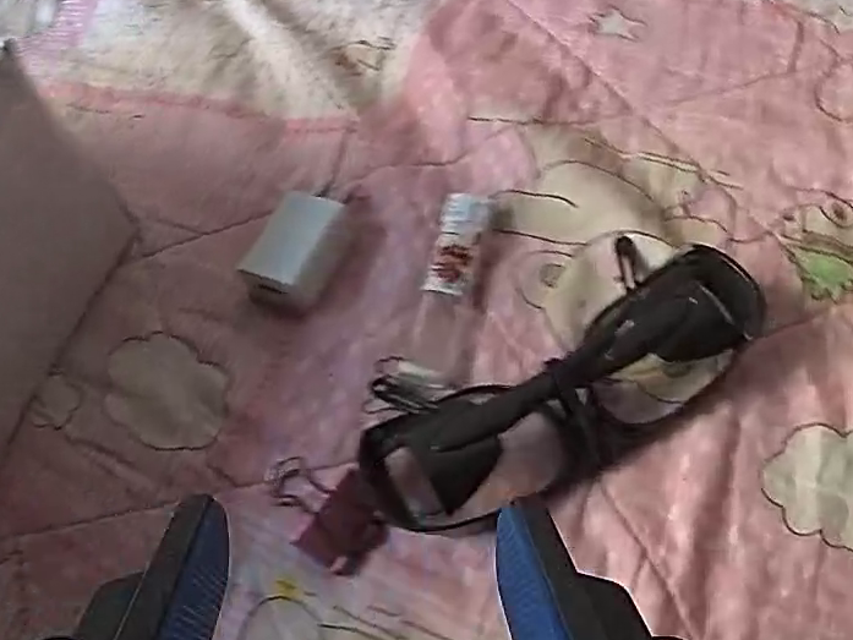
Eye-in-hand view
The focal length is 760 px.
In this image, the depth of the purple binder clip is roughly 24.0 centimetres.
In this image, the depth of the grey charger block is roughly 29.1 centimetres.
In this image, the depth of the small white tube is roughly 28.5 centimetres.
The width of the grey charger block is 3.3 centimetres.
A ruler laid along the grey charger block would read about 5.0 centimetres.
